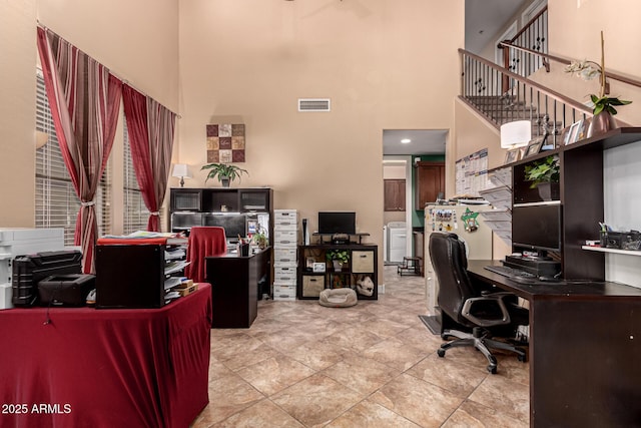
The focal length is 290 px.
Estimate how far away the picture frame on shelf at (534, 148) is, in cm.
246.1
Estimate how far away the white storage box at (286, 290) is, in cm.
479.3
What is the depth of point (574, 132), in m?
2.117
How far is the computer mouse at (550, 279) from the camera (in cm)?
204.6
